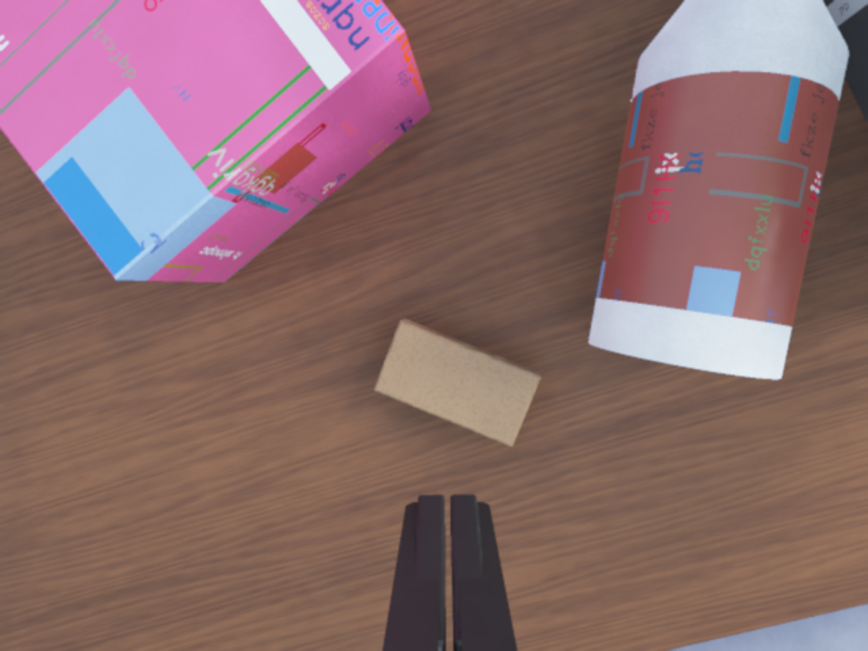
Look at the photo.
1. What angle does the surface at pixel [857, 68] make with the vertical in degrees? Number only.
0
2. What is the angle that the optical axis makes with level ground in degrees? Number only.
83
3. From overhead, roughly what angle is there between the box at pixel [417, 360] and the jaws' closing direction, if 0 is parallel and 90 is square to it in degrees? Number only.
22
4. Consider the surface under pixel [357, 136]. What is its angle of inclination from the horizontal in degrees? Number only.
90
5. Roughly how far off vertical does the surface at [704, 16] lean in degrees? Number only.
41
